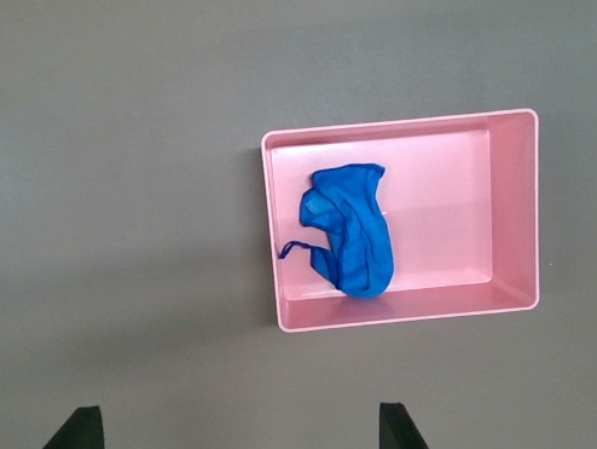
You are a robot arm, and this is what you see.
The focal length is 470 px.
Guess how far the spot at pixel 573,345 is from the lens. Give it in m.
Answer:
0.698 metres
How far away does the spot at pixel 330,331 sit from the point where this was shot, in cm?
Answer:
67.5 centimetres
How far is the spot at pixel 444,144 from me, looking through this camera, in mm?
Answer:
655 millimetres
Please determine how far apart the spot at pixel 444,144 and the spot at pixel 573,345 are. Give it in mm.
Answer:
355 millimetres
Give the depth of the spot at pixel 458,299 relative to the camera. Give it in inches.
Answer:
24.9 inches
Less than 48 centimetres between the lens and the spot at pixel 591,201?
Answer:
no
